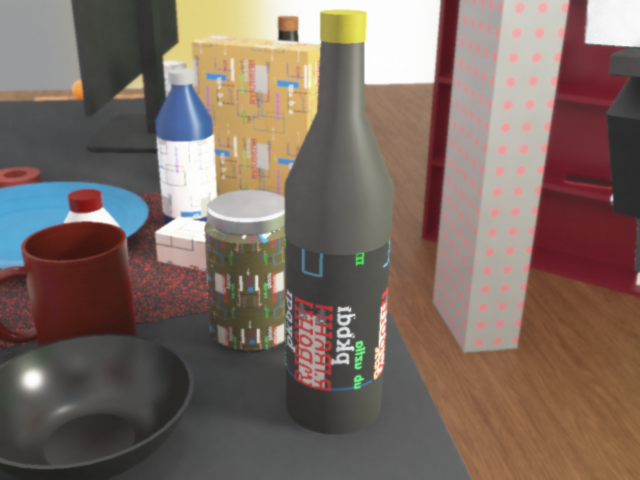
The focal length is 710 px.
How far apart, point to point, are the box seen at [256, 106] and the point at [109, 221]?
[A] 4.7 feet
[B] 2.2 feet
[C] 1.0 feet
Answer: [C]
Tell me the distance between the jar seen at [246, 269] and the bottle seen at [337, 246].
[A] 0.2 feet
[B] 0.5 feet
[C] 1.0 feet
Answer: [B]
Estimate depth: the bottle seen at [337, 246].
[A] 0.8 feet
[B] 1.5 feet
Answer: [B]
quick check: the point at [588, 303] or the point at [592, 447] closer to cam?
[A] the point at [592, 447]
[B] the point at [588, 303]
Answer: [A]
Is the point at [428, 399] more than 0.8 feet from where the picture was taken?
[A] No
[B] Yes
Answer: [B]
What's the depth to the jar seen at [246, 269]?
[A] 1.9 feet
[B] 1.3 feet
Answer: [A]
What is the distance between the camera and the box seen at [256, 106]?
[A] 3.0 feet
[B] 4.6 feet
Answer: [A]
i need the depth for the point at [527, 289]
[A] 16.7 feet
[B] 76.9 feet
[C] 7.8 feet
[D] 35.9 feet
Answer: [C]
